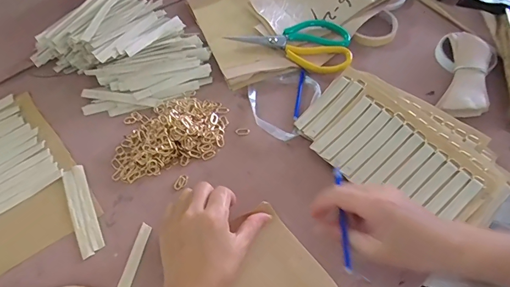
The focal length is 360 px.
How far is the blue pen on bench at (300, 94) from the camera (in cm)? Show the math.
Endpoints: (303, 68), (295, 120)
Actual span ≈ 7.5 cm
Span in the image = √((303 − 295)² + (120 − 68)²) = 53 px
Distance from the camera = focal length × actual span / span in the image = 360 × 7.5 / 53 = 50.9 cm
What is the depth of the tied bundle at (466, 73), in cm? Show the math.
Endpoints: (465, 32), (465, 117)
Actual span ≈ 12.6 cm
Span in the image = 117 − 32 = 85 px
Distance from the camera = focal length × actual span / span in the image = 360 × 12.6 / 85 = 53.4 cm
